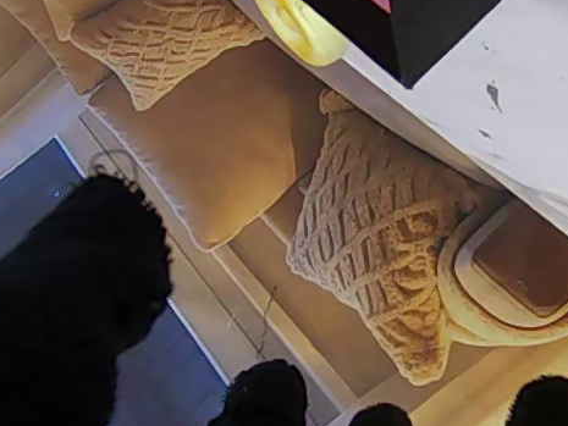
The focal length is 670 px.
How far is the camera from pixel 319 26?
1.433 feet

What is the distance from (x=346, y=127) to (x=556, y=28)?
0.41m

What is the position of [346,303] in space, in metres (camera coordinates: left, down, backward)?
(-0.055, 0.079, -0.577)

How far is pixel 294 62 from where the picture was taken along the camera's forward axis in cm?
75.8

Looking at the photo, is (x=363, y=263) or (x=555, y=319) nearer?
(x=555, y=319)

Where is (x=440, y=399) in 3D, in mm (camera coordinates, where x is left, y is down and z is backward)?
(-121, 144, -501)

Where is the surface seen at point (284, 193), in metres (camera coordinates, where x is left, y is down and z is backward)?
(-0.001, -0.019, -0.668)

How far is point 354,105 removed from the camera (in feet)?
2.26

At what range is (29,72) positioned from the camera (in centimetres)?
92.9

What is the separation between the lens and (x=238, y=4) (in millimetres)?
843

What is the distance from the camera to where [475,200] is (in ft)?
1.94

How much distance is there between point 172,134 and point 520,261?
41.3cm

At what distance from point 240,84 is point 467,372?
0.43 m

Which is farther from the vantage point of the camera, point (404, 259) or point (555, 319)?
point (404, 259)

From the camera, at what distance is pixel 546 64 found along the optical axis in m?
0.31

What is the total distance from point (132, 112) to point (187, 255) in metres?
0.23

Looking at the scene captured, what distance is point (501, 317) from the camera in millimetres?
519

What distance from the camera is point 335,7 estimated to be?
0.24m

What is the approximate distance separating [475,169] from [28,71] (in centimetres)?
63.2

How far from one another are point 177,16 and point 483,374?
599 millimetres
